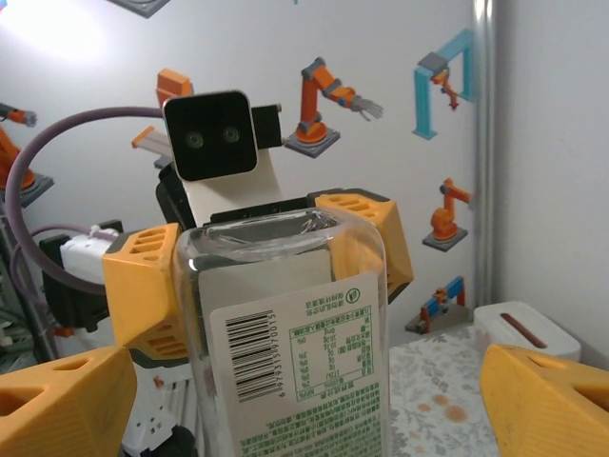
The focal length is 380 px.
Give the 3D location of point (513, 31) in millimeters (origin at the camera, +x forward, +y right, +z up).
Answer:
(812, 454, 428)

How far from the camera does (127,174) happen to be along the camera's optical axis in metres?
0.737

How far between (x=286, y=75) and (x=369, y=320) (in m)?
0.723

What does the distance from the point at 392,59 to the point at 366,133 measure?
0.162 meters

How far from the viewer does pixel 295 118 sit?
2.564 ft

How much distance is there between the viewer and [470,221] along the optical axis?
941mm

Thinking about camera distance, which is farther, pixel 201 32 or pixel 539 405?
pixel 201 32

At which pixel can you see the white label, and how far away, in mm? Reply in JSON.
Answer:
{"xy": [314, 371], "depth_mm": 114}

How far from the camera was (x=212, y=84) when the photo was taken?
72.9 cm

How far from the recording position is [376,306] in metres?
0.117

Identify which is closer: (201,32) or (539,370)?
(539,370)

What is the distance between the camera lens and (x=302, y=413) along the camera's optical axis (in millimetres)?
115

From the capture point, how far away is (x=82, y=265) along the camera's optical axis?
407mm

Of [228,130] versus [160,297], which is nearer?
[160,297]

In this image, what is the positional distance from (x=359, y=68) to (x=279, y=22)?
0.185 m

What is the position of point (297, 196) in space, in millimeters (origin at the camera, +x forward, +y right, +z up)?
(831, -18, 68)

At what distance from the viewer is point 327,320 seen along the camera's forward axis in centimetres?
11.2

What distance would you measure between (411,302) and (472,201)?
297 mm
